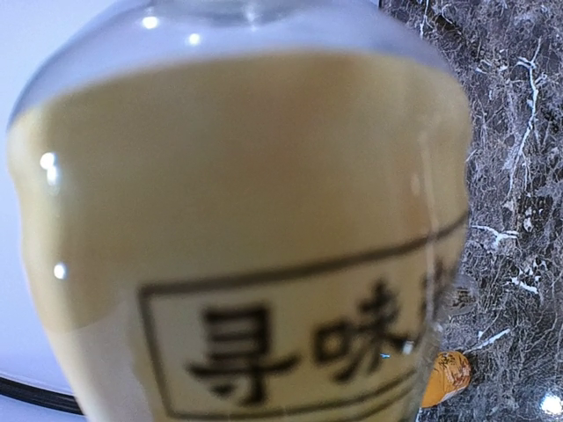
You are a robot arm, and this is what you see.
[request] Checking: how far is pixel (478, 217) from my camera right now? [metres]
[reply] The estimated depth of pixel (478, 217) from the camera is 0.333 m.
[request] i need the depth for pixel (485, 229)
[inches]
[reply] The camera is separated from pixel (485, 229) by 12.6 in.
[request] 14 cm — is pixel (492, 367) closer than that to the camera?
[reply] No
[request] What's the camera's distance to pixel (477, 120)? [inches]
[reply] From where the picture was taken, pixel (477, 120) is about 13.8 in away.
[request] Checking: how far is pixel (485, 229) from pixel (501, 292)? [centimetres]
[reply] In the real scene, pixel (485, 229) and pixel (501, 292) are separated by 8.5 cm, point to point.
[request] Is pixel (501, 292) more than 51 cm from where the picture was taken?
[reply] No
